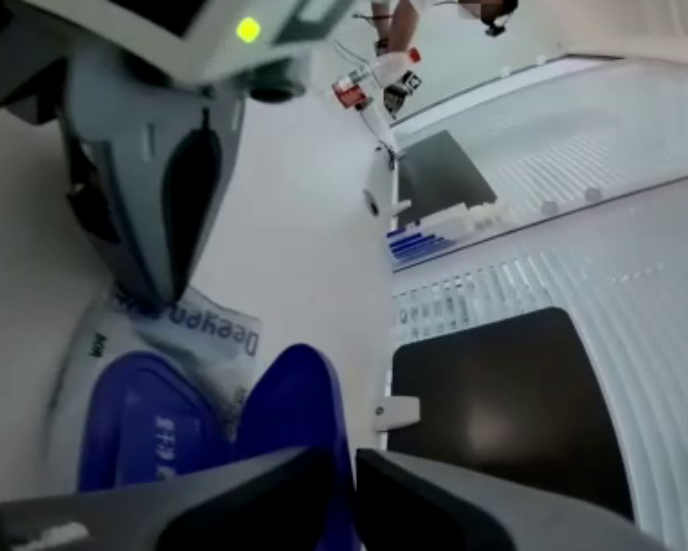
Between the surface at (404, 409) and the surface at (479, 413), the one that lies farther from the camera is the surface at (404, 409).
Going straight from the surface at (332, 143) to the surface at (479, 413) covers 531 mm.
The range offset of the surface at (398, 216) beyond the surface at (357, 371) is 372 mm.
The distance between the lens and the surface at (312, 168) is 412 mm.
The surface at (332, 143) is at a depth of 535 mm.
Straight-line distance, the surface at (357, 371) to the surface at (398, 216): 477 mm.
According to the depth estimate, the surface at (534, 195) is 489 mm from the camera.
